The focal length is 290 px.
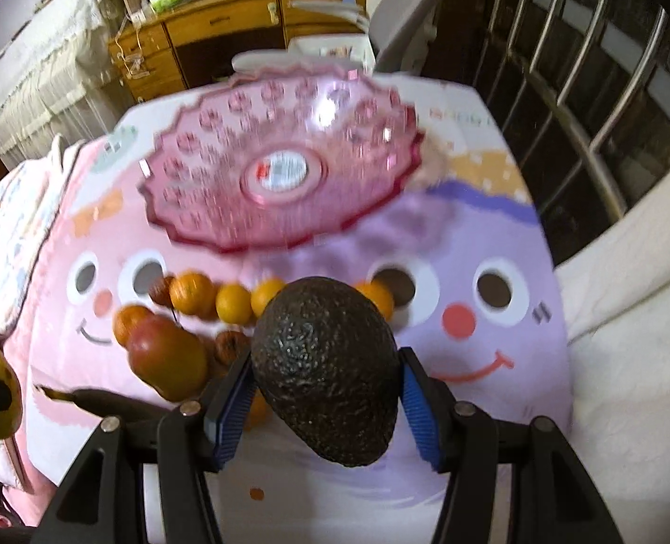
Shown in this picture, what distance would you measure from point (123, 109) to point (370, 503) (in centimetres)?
177.1

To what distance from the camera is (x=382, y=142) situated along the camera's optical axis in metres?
0.269

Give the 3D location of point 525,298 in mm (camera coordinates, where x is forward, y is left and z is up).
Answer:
(241, -191, -25)

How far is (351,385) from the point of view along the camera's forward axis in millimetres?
87

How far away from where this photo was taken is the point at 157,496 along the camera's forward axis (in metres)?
0.167

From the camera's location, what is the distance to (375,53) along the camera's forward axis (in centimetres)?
64.8

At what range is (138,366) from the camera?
0.535 ft

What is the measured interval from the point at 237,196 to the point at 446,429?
28.9 cm

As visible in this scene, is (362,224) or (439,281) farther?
(362,224)

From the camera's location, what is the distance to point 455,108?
14.28 inches

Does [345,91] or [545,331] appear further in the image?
[345,91]

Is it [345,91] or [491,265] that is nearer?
[491,265]

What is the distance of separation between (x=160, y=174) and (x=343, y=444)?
0.285 meters

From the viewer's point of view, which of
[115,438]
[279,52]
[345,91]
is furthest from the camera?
[279,52]

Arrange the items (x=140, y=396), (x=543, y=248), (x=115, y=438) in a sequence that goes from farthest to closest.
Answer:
1. (x=543, y=248)
2. (x=140, y=396)
3. (x=115, y=438)

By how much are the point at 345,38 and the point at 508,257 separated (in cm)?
85.8

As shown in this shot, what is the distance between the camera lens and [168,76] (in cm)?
93.7

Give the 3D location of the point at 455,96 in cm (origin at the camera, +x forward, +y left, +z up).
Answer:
(37.9, -20.0, 28.8)

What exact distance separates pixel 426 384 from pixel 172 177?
29.0cm

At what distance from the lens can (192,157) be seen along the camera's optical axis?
0.278 meters

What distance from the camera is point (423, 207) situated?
28.4cm

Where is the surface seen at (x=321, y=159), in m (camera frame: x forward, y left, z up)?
(0.309, 0.015, 0.127)

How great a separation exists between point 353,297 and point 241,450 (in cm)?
18.4
